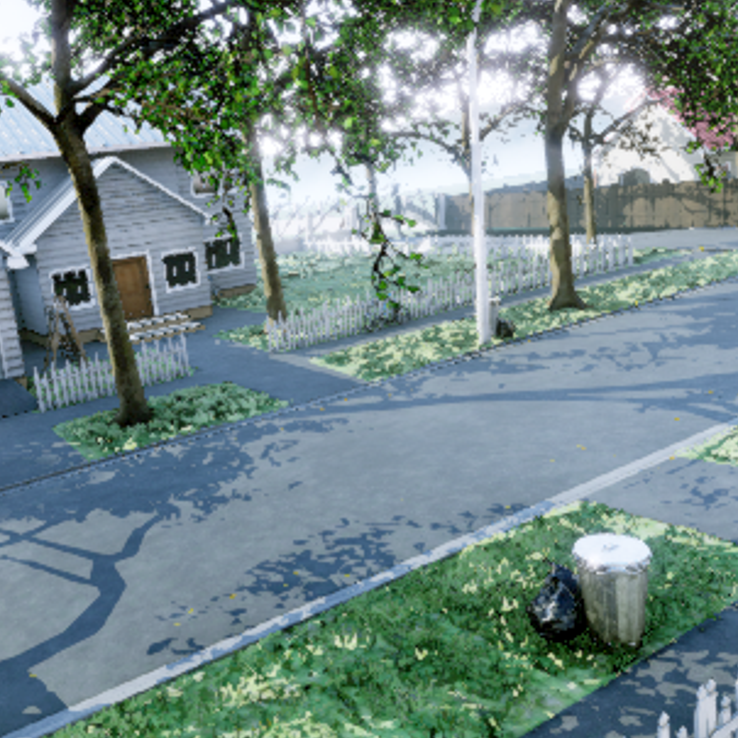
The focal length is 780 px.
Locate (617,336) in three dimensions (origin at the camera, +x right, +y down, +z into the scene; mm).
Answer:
(5932, -804, 20896)

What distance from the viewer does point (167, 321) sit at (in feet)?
83.7

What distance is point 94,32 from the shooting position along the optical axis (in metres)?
15.9

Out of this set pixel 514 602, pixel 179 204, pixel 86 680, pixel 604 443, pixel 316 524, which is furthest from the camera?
pixel 179 204

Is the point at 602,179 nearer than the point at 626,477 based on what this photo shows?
No

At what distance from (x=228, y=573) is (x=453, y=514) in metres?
3.31

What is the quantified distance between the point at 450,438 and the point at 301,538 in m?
4.39

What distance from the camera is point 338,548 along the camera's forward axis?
1042 centimetres

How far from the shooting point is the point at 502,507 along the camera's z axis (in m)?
11.5

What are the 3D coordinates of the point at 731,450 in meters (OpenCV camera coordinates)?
(5.21, 1.23, 12.74)

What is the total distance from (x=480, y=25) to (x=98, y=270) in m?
15.2

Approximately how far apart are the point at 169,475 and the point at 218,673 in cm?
601

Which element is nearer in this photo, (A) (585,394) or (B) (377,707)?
(B) (377,707)

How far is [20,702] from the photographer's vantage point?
7.43m

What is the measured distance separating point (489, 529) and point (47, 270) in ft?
59.5

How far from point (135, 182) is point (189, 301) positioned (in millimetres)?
4511

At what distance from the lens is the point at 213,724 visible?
23.1 feet

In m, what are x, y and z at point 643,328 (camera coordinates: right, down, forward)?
(6.73, -1.01, 21.46)

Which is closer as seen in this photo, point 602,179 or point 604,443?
point 604,443

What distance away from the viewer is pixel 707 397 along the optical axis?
15.7 m

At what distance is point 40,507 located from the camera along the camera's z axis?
482 inches

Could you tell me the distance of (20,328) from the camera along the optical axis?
26063mm

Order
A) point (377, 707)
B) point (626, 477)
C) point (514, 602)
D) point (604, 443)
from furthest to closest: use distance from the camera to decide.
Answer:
point (604, 443), point (626, 477), point (514, 602), point (377, 707)
